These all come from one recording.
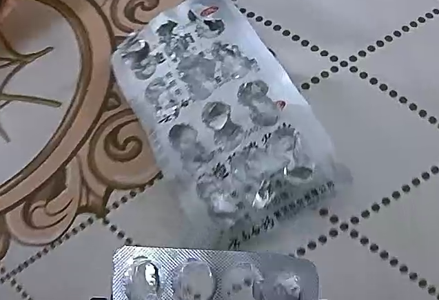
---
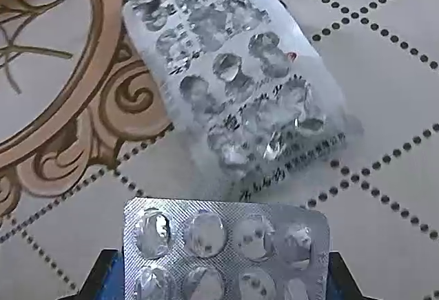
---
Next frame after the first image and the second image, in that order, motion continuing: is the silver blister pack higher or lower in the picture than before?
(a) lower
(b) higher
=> (b) higher
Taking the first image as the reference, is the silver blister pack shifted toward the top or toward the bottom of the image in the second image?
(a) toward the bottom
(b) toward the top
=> (b) toward the top
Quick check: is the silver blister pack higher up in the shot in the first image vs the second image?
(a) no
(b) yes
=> (a) no
